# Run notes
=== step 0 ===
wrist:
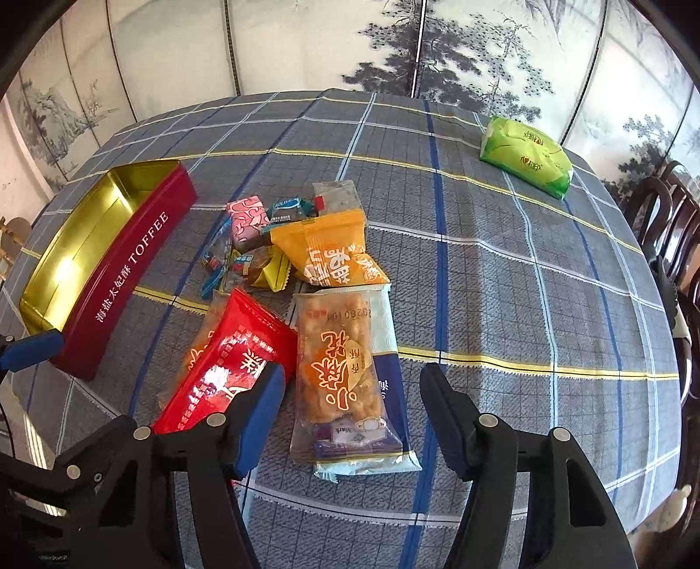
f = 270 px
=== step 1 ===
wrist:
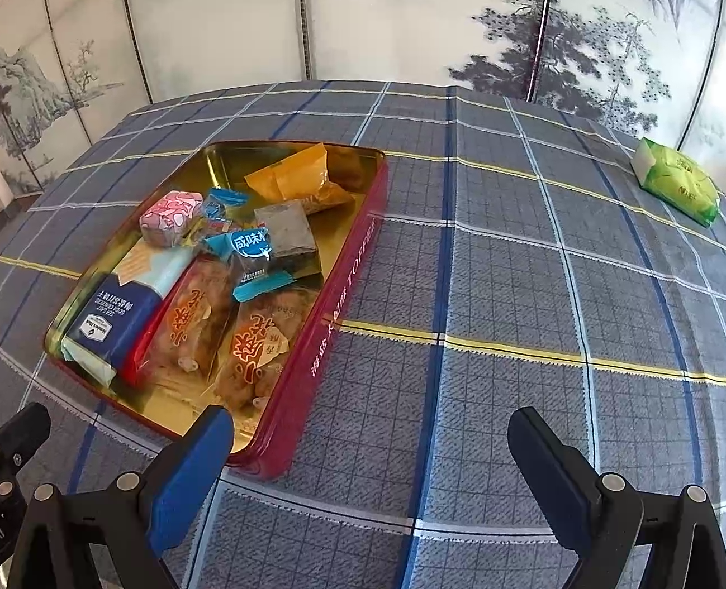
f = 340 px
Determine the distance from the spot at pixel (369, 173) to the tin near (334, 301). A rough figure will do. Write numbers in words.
Thirteen centimetres

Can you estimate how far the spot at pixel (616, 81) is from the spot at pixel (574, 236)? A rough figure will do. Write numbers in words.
Sixty-one centimetres

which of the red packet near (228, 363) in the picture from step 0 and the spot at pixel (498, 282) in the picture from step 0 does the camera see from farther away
The spot at pixel (498, 282) in the picture from step 0

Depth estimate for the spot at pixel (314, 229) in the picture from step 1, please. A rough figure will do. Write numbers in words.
Twenty-seven centimetres

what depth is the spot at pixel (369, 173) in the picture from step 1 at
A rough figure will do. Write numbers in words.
Twenty-seven centimetres

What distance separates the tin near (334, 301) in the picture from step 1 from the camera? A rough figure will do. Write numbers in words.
Eighteen centimetres

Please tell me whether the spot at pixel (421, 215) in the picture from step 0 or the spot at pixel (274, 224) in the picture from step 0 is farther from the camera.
The spot at pixel (421, 215) in the picture from step 0

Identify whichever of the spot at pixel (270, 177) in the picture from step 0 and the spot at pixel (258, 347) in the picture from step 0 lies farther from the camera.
The spot at pixel (270, 177) in the picture from step 0

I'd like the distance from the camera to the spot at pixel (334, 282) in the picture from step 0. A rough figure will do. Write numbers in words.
Seventeen centimetres

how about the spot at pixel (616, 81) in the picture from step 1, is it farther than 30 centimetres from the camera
Yes

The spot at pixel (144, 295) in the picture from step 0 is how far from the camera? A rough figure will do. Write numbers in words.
Nineteen centimetres

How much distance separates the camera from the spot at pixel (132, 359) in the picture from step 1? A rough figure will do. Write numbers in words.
Eighteen centimetres

